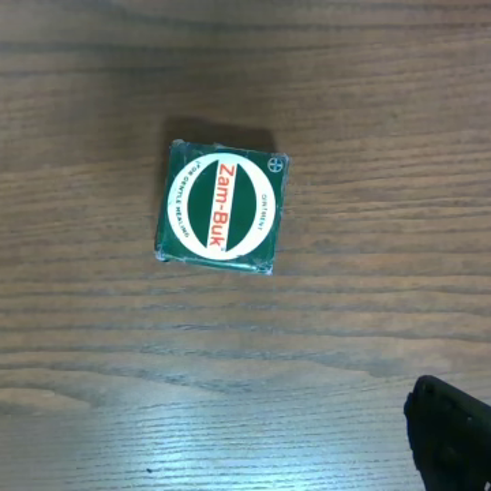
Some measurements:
How far must the fingertips go to be at the teal packet in m? Digits only. 0.144
